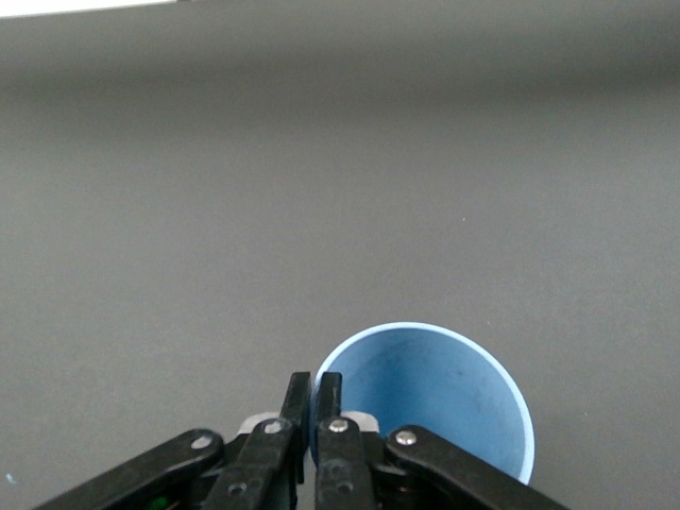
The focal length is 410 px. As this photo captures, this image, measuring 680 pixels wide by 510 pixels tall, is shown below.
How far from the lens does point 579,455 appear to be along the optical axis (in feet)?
0.86

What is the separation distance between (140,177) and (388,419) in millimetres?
298

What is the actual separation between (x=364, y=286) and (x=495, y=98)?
0.23 m

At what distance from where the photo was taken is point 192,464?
0.10m

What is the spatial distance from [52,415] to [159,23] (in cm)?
39.6

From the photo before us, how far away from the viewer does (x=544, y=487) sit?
25.6cm

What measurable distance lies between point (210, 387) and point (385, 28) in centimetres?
38.6

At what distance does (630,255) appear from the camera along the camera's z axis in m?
0.32

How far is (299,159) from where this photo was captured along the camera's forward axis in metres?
0.36

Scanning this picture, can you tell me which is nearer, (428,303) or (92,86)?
(428,303)

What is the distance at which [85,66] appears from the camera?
418mm

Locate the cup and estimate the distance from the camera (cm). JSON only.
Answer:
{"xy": [446, 404], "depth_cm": 18.0}

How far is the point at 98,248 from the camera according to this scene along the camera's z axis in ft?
1.09

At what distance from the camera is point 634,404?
0.27m

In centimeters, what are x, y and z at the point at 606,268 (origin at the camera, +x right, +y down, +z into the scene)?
(20.3, 0.7, 31.5)

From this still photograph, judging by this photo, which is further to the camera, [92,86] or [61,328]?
[92,86]

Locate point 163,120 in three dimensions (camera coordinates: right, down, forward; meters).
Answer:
(-0.170, -0.131, 0.386)
